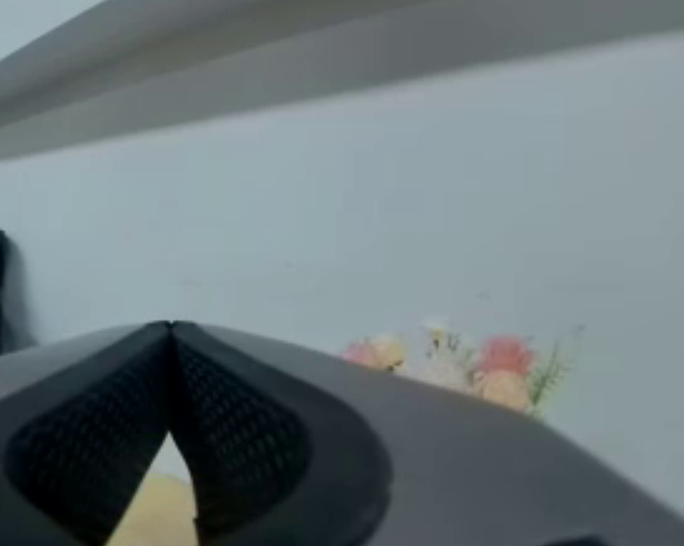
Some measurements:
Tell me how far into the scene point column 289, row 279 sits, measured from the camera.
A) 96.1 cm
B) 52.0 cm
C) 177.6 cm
B)
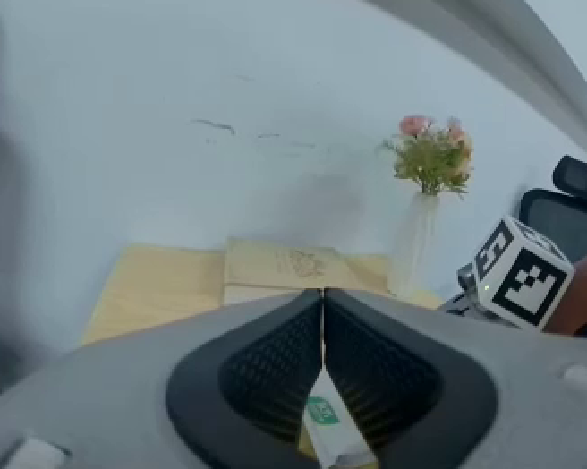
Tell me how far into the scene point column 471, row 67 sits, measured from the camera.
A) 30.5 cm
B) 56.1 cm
B)
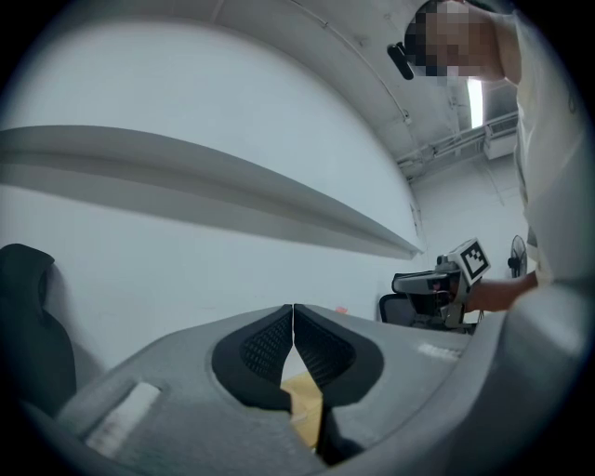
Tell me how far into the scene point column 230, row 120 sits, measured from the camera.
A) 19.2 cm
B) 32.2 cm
B)
